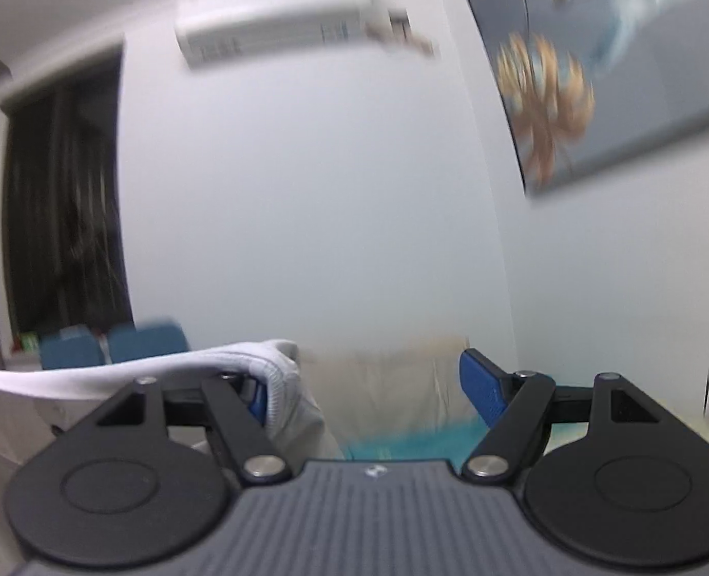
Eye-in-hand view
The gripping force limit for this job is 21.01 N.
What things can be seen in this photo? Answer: A white cloth, a dark window, two blue rounded objects, a white wall unit, a picture on the wall, a beige covering, a teal surface and a black gripper with blue pads are in view.
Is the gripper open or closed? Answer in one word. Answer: Open
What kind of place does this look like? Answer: An indoor room with white walls
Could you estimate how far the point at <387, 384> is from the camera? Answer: roughly 1.4 m
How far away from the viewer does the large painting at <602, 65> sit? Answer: roughly 0.7 m
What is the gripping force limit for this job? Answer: The gripping force limit is 21.01 N.
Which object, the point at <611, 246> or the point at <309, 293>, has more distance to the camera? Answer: the point at <309, 293>
